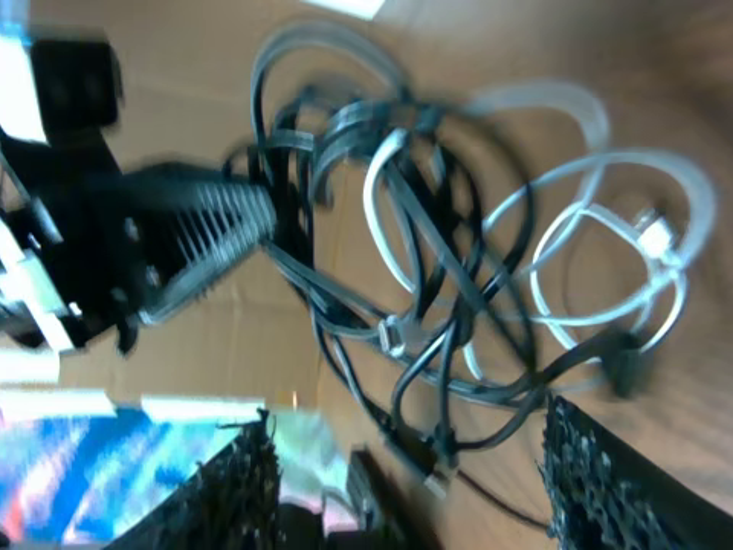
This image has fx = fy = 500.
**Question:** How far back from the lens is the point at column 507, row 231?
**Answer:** 40.0 cm

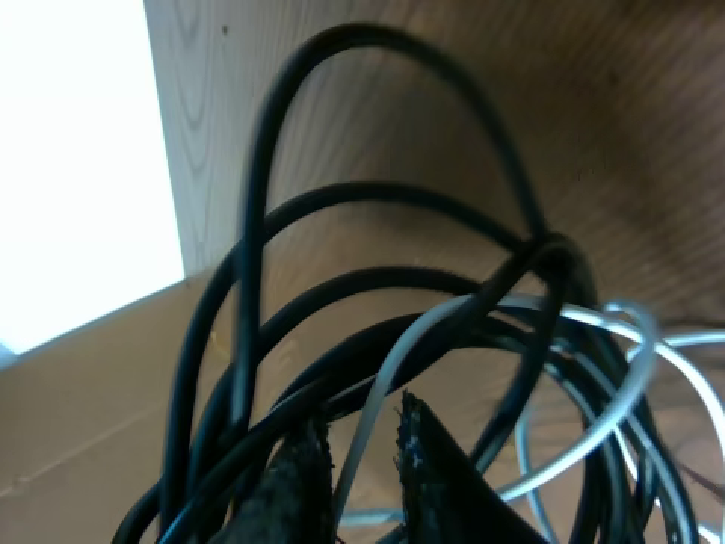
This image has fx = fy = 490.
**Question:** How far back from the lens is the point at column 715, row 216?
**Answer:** 14.1 cm

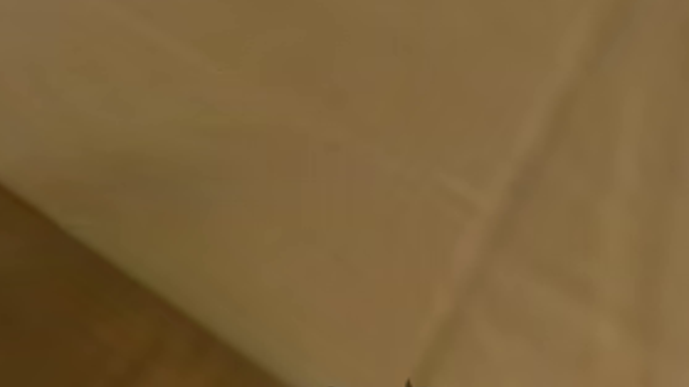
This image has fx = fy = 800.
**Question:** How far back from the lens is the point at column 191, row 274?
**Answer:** 40.7 cm

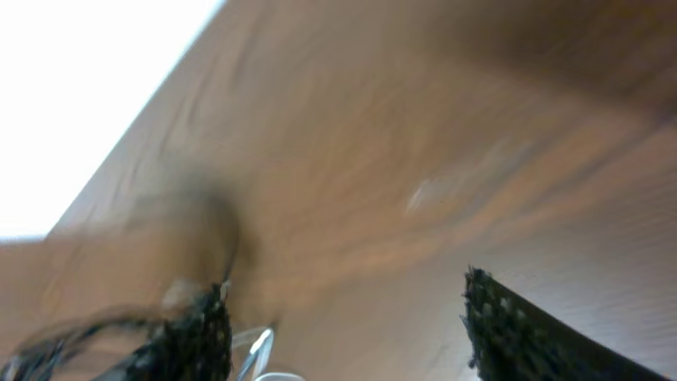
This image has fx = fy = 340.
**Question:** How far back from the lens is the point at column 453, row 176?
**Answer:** 22.4 cm

